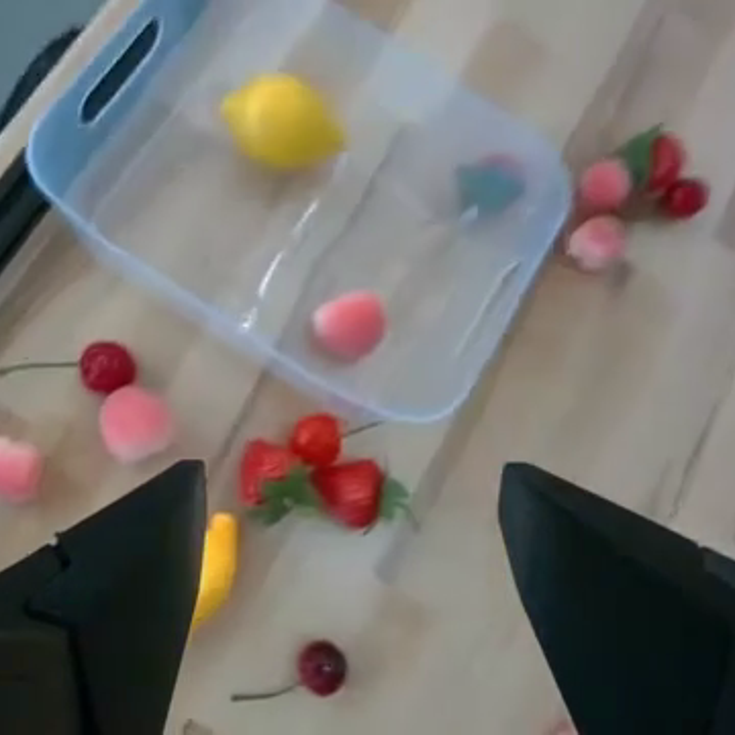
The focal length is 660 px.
Looking at this photo, what's the depth of the pink fruit at [137, 429]?

289 mm

Planning a pinch grasp: is the pink fruit at [137, 429] narrower than the 20 mm finger gap?

no

Please estimate how far the curved yellow banana at [223, 531] lies from the yellow lemon at [278, 115].

194 mm

What's the minimum gripper opening that fits around the yellow lemon at [278, 115]?

46 mm

